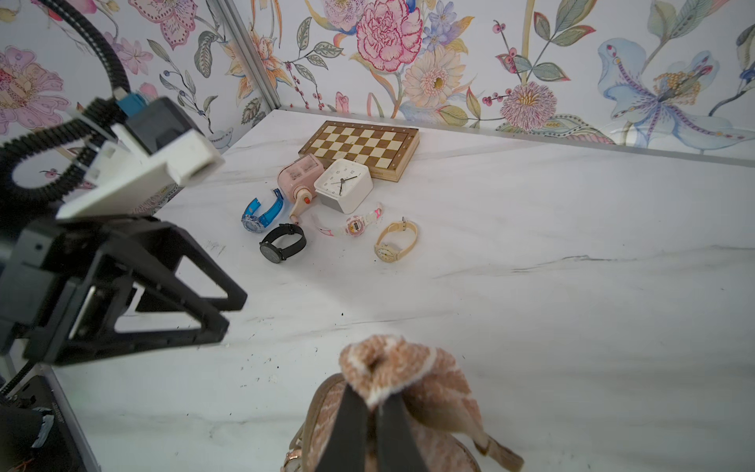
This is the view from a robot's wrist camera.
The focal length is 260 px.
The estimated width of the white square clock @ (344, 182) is 9.3 centimetres.
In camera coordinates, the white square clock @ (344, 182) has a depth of 48.2 centimetres.
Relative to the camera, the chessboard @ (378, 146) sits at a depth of 53.6 centimetres.
